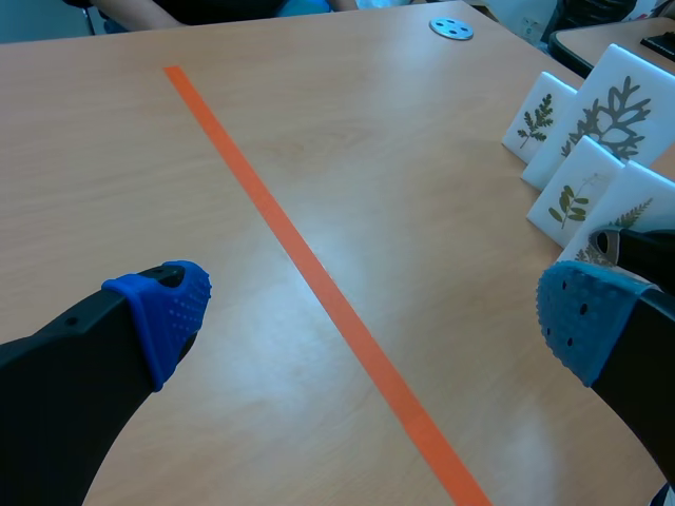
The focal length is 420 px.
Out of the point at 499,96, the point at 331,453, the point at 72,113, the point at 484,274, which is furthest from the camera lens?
the point at 499,96

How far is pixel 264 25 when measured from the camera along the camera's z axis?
1.887 feet

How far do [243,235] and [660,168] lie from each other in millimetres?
532

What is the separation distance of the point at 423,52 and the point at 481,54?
10.1 centimetres

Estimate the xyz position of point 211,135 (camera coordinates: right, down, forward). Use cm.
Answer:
(-13.1, -12.8, 41.8)

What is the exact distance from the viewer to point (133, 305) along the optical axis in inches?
3.23

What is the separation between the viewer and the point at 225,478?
0.786ft

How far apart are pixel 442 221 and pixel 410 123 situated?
0.155 metres

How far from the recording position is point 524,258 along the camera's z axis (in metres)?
0.386

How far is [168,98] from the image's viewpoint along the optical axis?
0.444m

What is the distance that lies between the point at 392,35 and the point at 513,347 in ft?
1.672

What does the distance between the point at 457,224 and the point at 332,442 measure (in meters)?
0.235

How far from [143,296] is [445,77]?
58.3 cm

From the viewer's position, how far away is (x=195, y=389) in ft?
0.877

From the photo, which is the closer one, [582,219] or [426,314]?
[426,314]

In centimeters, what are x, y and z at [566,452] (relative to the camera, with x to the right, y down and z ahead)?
(15.4, 13.1, 28.0)

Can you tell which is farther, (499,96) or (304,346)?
(499,96)

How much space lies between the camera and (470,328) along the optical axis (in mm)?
329

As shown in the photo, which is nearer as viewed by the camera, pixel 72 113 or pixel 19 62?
pixel 72 113

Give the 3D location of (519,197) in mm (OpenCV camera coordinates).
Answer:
(190, -68, 441)

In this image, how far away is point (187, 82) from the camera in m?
0.466

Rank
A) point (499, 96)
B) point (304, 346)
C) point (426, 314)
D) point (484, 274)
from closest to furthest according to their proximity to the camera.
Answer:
point (304, 346)
point (426, 314)
point (484, 274)
point (499, 96)

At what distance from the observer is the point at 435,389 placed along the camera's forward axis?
0.293m
